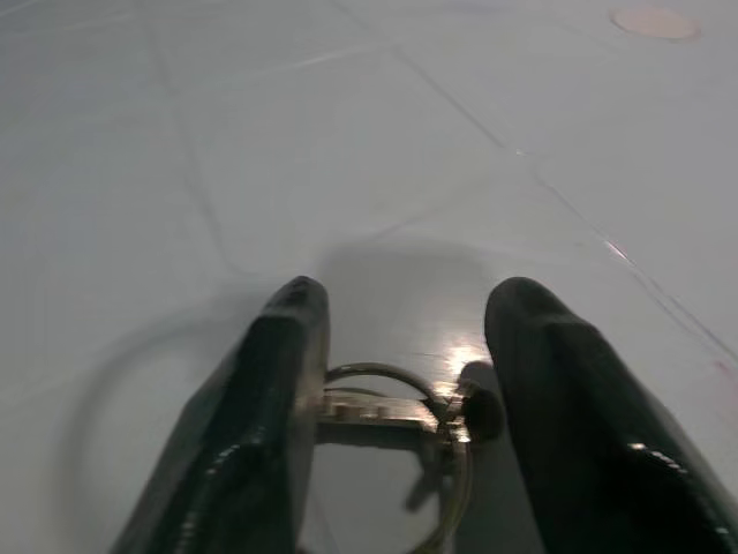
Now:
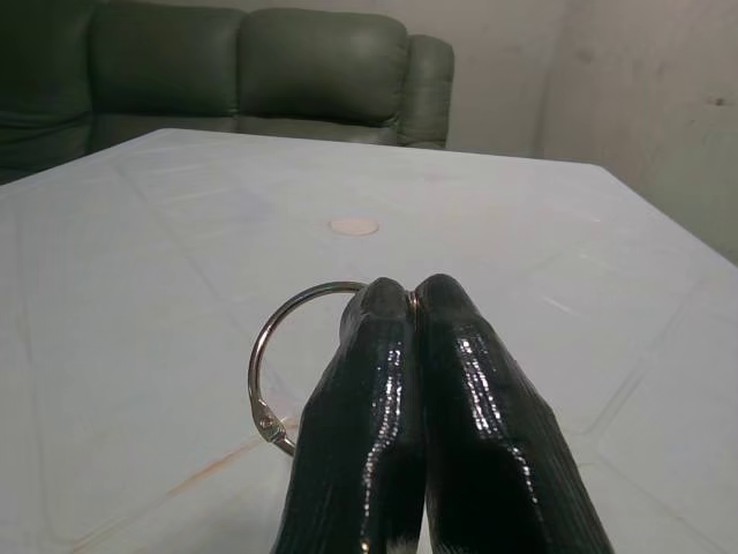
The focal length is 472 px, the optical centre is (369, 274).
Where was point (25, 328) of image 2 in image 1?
[192, 194]
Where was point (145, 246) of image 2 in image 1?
[336, 47]
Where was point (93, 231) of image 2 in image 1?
[247, 20]
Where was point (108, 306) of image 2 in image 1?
[318, 157]
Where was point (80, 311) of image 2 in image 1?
[272, 163]
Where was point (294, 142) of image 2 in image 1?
out of view
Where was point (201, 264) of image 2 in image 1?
[439, 85]
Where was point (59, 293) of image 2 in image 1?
[228, 127]
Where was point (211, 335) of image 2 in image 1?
[534, 235]
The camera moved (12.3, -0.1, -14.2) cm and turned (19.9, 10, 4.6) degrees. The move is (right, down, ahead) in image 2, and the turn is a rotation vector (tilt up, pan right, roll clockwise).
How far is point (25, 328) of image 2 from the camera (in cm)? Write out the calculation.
In image 1: (192, 194)
Lens distortion: small
With the camera's turn undone = (192, 194) rotated by (-19.9, -10, -4.6) degrees = (88, 380)
Shift in x = 88 − 25 = 63 px
Pixels from centre = 88 − 369 = -281 px
Depth = (focal length × move right − pixels from centre × move ahead) ÷ shift = (472 × 12.3 − (-281) × (-14.2)) ÷ 63 = (5805.6 − 3990.2) ÷ 63 = 1815.4 ÷ 63 = 28.8 cm
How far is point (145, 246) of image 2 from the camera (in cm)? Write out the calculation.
In image 1: (336, 47)
Lens distortion: small
With the camera's turn undone = (336, 47) rotated by (-19.9, -10, -4.6) degrees = (247, 229)
Shift in x = 247 − 145 = 102 px
Pixels from centre = 247 − 369 = -122 px
Depth = (focal length × move right − pixels from centre × move ahead) ÷ shift = (472 × 12.3 − (-122) × (-14.2)) ÷ 102 = (5805.6 − 1732.4) ÷ 102 = 4073.2 ÷ 102 = 39.9 cm
